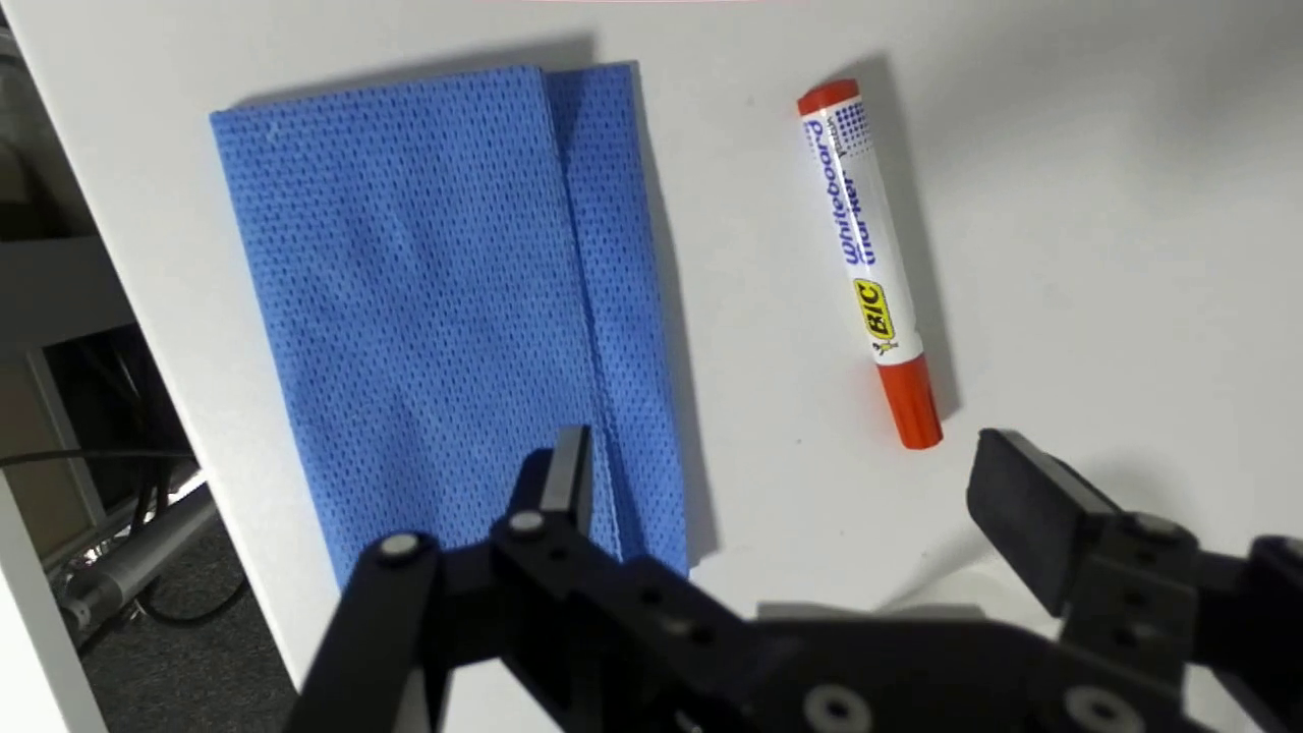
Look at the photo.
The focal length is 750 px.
A gripper closing on the orange marker needs an opening of about 2 cm.
Going straight from the orange marker at (867, 245) to the white counter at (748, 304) covers 5 cm.
End to end, the orange marker spans about 14 cm.
